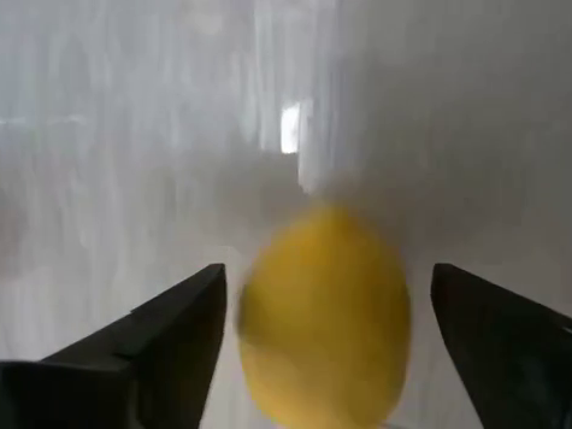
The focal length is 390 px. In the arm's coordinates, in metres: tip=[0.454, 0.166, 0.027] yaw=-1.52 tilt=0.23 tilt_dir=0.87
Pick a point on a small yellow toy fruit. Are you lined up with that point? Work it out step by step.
Small yellow toy fruit: pixel (323, 327)
Spot straight below the gripper: (330, 283)
Offset right in the image ≈ -0.001 m
Offset up in the image ≈ -0.005 m
Image right, in the arm's axes = (cos(yaw), sin(yaw)) = (cos(-1.52), sin(-1.52)) = (0.051, -0.999)
Image up, in the arm's axes = (-sin(yaw), cos(yaw)) = (0.999, 0.051)
Move = offset right · image right + offset up · image up = -0.001 · (0.051, -0.999) + (-0.005) · (0.999, 0.051) = (-0.005, 0.001) m
Target = tip + move = (0.454, 0.166) + (-0.005, 0.001) = (0.449, 0.167) m
Distance to move = √((-0.005)² + 0.001²) = 0.005 m
Lined up (within 0.02 m)? 0.005 < 0.02, so yes
